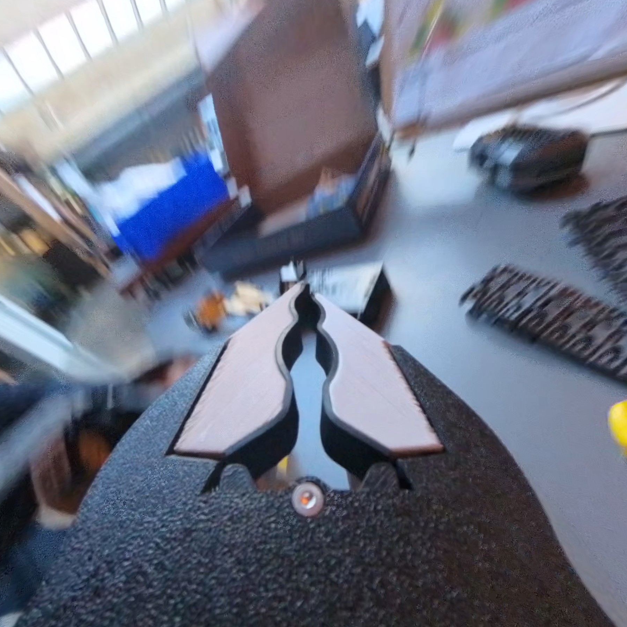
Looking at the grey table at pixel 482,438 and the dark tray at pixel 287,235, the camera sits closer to the grey table.
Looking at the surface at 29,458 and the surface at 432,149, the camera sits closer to the surface at 29,458.
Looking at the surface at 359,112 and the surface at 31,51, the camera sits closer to the surface at 359,112.
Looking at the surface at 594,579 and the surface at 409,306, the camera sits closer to the surface at 594,579.
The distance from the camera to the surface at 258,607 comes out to 4 centimetres.
